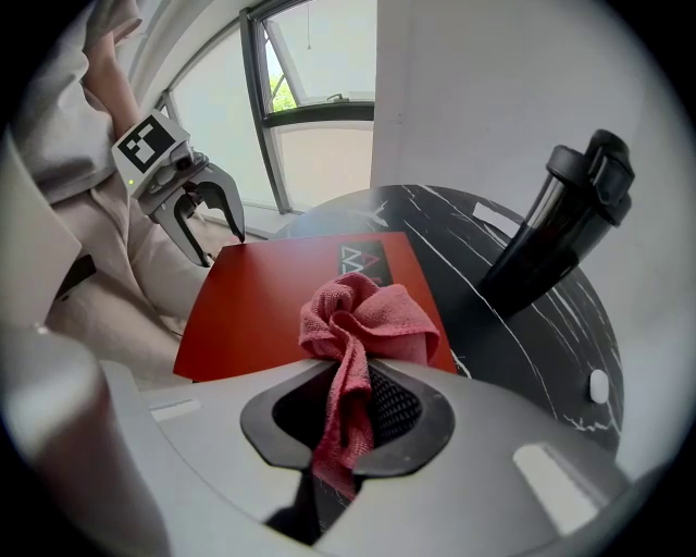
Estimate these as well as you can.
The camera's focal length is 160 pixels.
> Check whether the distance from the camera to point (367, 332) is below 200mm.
yes
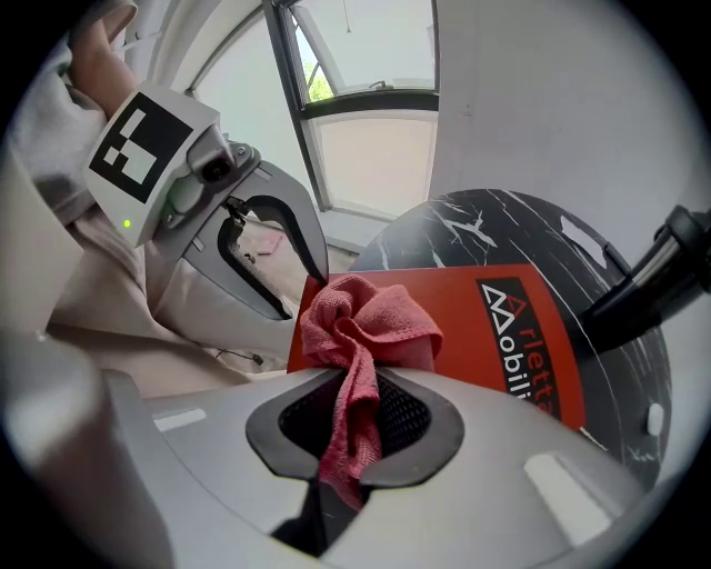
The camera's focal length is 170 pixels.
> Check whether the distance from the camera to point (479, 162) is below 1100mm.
yes
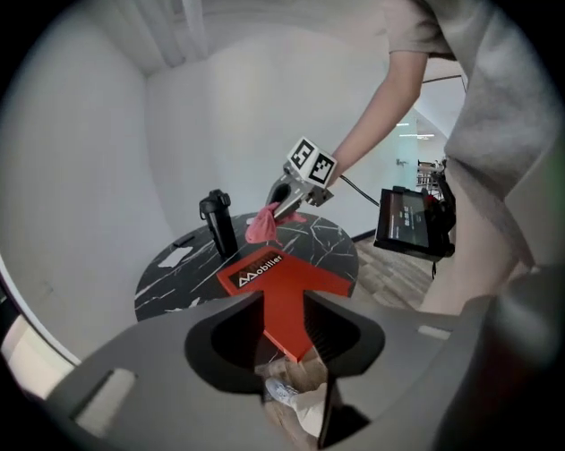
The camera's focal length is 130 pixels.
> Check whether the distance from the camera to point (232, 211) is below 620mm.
no
